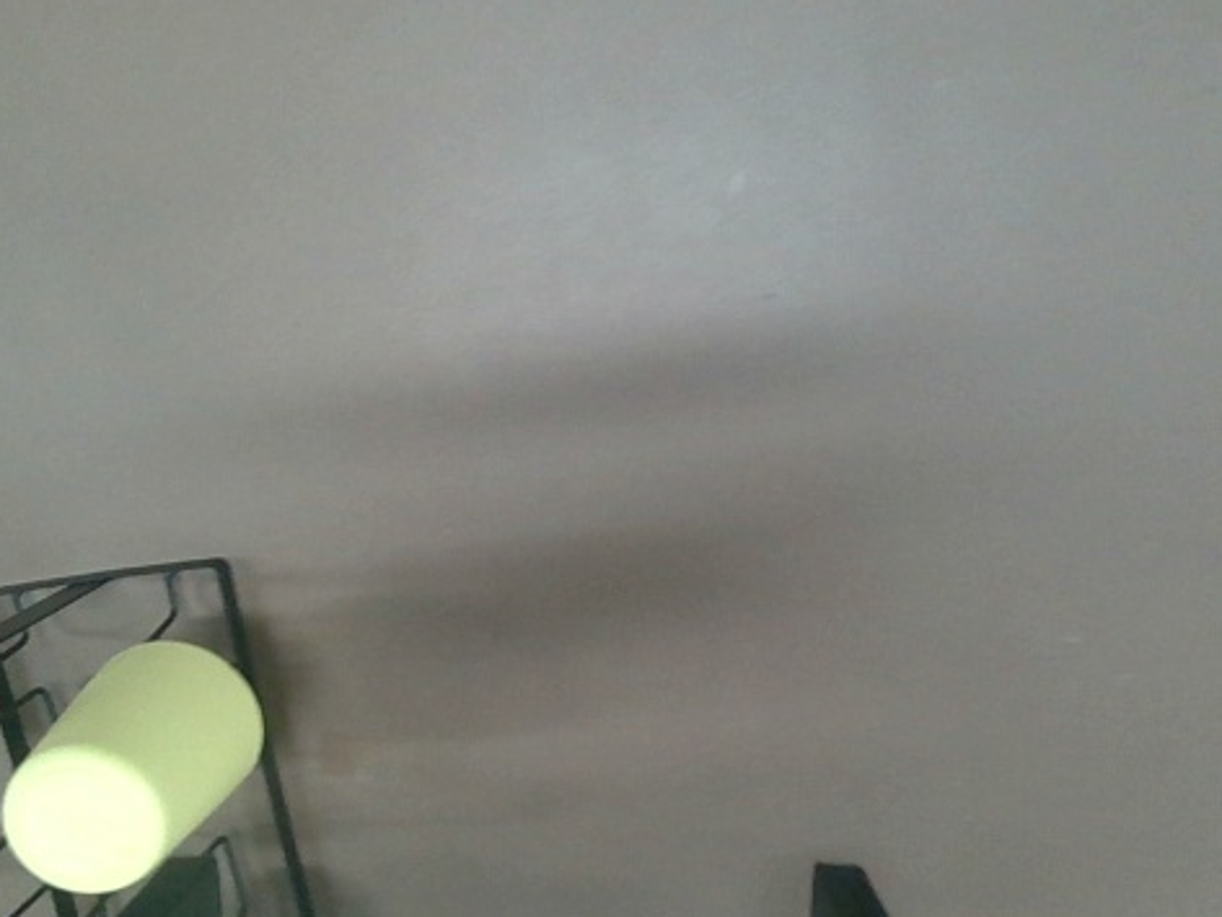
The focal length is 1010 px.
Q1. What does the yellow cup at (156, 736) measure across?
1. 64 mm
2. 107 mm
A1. 1

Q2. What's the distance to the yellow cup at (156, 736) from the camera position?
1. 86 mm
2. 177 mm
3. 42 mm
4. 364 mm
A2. 4

